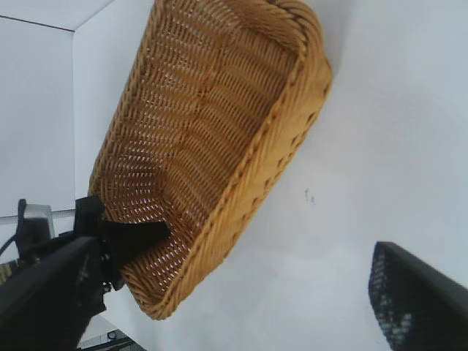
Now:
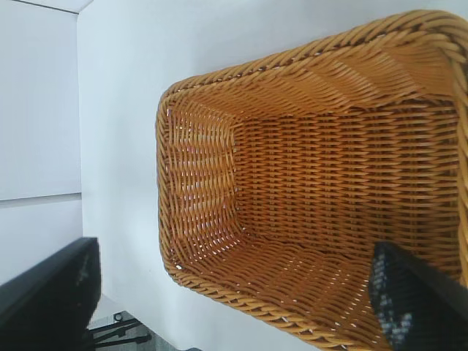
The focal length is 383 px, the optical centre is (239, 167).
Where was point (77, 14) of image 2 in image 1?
[74, 31]
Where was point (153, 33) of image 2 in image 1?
hidden
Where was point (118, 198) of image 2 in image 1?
hidden
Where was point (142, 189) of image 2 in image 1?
hidden
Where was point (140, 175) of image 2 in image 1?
hidden
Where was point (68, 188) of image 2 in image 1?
[62, 204]
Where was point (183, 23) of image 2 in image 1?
hidden
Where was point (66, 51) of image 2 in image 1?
[61, 69]
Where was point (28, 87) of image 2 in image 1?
[23, 104]
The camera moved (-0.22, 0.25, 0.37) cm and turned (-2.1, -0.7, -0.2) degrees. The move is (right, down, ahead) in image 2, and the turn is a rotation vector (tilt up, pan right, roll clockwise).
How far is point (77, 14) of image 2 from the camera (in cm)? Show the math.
Match in image 1: (74, 31)
Lens distortion: small
Without the rotation = (74, 31) rotated by (2.1, 0.7, 0.2) degrees = (78, 15)
Parallax in x = 78 − 77 = 1 px, too small to triangulate
Depth ≈ 75.7 cm
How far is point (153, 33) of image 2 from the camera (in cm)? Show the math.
Match in image 1: hidden, so can't triangulate
Depth ≈ 54.3 cm
